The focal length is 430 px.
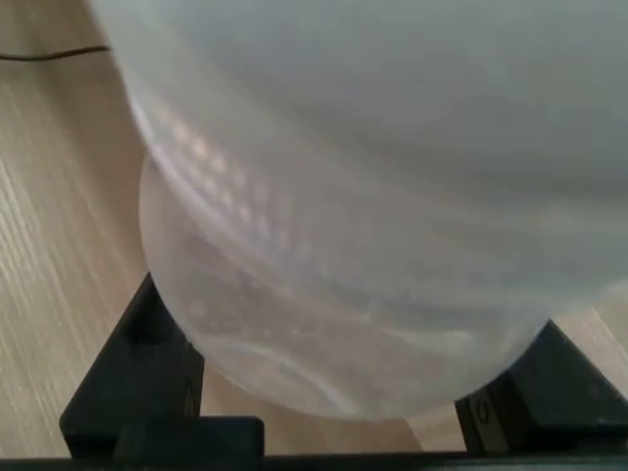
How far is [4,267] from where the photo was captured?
0.266 m

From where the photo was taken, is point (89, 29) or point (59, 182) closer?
point (59, 182)

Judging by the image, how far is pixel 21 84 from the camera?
0.342 meters

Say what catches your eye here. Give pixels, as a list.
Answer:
- bottle (383, 208)

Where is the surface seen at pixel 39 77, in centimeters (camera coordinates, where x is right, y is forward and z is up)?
(-24.3, 35.8, 14.0)

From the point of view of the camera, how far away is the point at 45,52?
37.6cm

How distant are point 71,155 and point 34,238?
8.9cm

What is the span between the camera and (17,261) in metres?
0.273

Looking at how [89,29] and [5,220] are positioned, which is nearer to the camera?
[5,220]

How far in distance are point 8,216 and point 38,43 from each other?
0.194m

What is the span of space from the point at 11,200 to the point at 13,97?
103mm

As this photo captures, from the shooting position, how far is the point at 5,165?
0.299 m

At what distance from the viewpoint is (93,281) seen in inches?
11.92

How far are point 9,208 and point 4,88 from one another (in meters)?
0.117

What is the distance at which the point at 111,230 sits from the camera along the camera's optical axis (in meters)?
0.334

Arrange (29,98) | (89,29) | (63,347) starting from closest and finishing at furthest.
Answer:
(63,347)
(29,98)
(89,29)

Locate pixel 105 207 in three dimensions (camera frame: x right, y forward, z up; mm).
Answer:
(-173, 341, 23)

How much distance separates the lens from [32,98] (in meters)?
0.342
